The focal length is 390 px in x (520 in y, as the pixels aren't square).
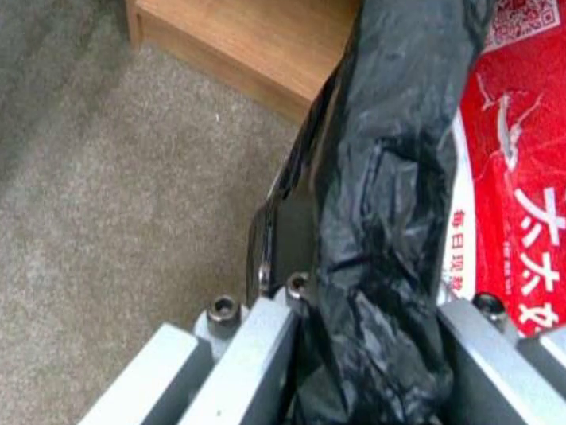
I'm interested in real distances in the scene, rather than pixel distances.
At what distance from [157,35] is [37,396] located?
36.7 centimetres

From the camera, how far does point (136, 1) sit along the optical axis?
1.635 feet

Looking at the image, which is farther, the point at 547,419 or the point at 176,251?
the point at 176,251

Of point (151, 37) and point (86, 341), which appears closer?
point (86, 341)

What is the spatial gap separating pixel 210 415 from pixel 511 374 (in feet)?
0.177

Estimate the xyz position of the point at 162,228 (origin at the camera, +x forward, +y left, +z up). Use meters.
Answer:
(0.502, 0.154, -0.015)

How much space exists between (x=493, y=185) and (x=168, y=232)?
413 mm

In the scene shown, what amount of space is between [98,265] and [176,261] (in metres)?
0.091

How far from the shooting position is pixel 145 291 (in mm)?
478

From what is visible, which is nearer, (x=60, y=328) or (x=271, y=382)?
(x=271, y=382)

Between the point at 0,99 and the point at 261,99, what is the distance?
1.107ft

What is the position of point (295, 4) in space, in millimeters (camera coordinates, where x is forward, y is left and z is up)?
(559, -19, 228)

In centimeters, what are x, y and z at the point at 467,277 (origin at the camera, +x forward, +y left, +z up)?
(16.5, -7.9, -2.1)

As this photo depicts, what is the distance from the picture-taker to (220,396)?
0.069 metres

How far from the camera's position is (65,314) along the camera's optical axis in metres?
0.452

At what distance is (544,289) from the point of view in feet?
0.486

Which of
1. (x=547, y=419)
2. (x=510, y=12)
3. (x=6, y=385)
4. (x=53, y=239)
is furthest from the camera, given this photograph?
(x=53, y=239)

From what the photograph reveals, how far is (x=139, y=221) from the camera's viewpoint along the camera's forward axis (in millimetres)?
498

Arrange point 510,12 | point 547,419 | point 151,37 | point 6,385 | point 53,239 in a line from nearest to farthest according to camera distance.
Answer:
point 547,419
point 510,12
point 6,385
point 53,239
point 151,37

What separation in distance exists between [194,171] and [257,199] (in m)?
0.090

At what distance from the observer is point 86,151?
50.4 cm

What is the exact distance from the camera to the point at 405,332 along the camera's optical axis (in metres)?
0.077

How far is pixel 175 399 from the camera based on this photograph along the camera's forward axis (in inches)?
2.95
